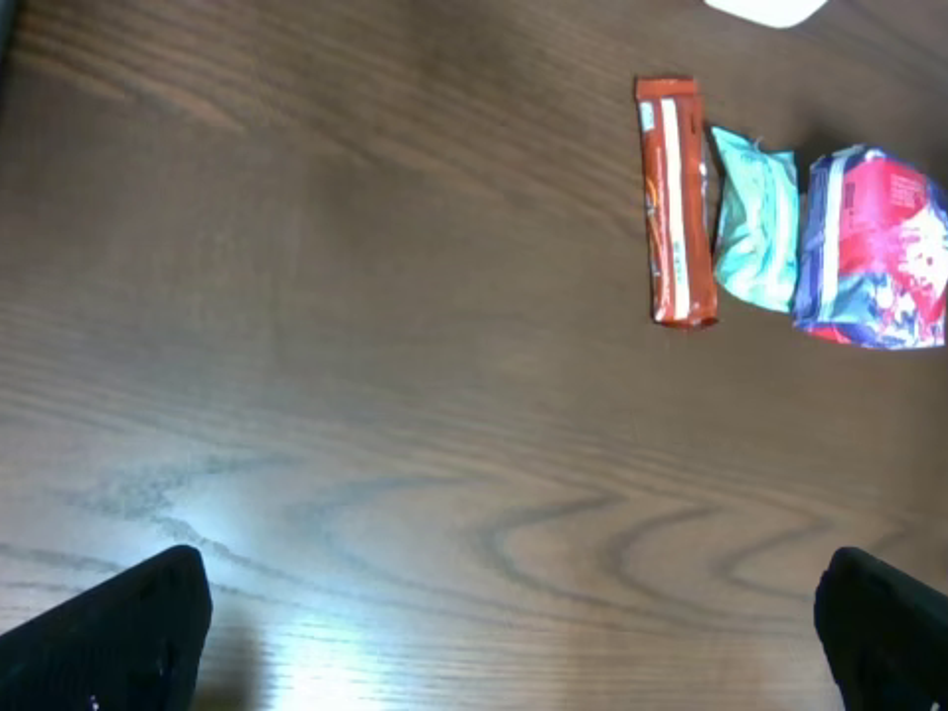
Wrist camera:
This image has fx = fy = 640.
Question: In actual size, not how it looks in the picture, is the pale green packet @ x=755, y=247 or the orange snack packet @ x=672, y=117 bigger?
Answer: orange snack packet

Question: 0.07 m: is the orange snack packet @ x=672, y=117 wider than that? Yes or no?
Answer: No.

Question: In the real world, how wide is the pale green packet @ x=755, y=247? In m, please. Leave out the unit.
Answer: 0.059

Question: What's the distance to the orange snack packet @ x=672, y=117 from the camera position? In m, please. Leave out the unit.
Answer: 0.446

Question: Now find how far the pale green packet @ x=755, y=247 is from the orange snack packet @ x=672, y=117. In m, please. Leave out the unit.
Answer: 0.108

